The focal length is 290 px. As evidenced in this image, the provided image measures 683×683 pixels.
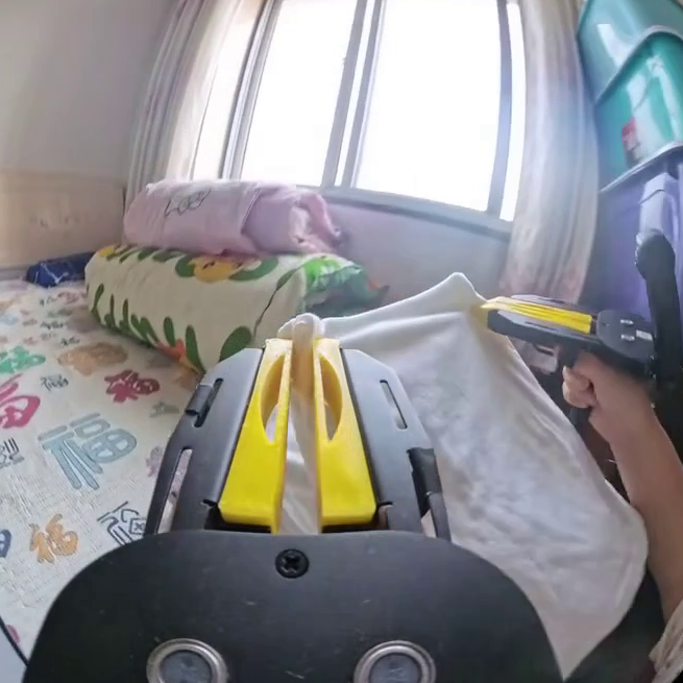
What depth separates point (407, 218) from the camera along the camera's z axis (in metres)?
1.093

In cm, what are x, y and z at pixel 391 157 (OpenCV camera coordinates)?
(28.1, -93.3, 132.9)

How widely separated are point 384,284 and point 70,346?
1188 mm

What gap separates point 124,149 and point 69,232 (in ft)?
2.832

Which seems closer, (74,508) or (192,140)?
(74,508)

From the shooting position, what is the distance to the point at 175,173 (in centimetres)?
134.2

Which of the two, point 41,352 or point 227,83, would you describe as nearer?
point 41,352

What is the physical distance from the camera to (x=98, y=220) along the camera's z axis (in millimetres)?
1662

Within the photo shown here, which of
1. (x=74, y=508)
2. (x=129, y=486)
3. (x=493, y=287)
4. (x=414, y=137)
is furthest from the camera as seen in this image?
(x=414, y=137)

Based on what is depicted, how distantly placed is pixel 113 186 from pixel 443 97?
2.450m

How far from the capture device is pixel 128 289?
0.810 m

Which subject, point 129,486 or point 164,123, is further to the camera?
point 164,123

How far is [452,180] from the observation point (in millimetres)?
1240

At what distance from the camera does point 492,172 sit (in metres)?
1.137

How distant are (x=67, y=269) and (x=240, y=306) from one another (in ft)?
5.478

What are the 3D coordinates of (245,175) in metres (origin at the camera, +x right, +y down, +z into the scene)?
(-0.625, -1.127, 1.721)

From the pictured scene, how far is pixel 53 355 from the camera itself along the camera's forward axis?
2.056ft

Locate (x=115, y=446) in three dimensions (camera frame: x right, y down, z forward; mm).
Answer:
(-432, 211, 438)

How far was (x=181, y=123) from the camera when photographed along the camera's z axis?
1.249 metres

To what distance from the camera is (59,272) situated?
1.229 metres

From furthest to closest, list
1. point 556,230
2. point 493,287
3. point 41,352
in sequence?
point 493,287, point 556,230, point 41,352

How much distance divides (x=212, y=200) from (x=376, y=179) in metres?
0.938

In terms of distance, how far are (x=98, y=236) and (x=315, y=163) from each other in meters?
1.780
